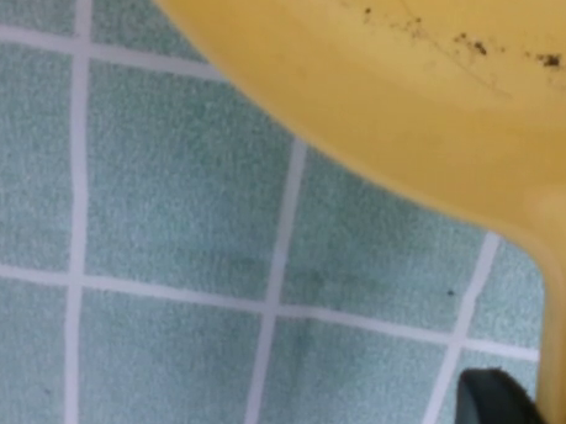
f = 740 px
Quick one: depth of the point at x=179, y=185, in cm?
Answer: 15.2 cm.
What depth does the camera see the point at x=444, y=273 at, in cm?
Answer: 15.5 cm.
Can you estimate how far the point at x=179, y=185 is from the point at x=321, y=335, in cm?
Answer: 4.6 cm.
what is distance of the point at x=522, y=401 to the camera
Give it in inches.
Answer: 3.8 in.
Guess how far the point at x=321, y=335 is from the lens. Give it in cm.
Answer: 16.5 cm.
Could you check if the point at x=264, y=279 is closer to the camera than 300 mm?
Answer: Yep.
